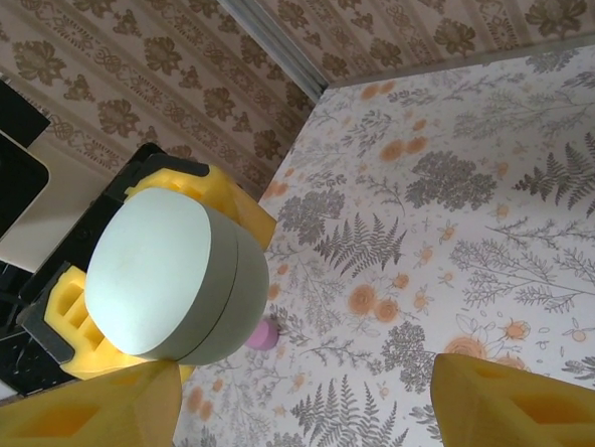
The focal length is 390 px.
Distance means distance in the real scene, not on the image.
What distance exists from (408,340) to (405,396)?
57 millimetres

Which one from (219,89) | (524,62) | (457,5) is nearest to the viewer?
(524,62)

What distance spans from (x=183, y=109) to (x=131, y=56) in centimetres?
12.3

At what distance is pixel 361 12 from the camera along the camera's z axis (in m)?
0.66

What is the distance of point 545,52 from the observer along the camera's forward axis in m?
0.49

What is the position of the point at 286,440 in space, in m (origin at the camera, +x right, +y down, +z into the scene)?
(-0.013, 0.259, 0.465)

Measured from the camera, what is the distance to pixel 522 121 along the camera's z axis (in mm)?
466

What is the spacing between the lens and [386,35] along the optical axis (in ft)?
2.21

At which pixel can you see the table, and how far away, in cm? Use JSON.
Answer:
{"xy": [478, 185], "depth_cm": 46.2}

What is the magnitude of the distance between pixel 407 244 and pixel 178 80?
1.741 ft

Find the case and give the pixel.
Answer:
(173, 275)

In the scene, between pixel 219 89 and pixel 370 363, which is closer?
pixel 370 363

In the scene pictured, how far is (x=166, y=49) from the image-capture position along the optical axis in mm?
718

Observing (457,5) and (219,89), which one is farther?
(219,89)

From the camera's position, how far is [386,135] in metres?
0.63

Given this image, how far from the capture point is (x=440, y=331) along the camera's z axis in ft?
1.33

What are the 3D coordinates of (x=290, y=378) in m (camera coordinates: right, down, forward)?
(-0.008, 0.201, 0.510)

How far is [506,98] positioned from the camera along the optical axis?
0.50 meters

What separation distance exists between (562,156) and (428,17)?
12.40 inches
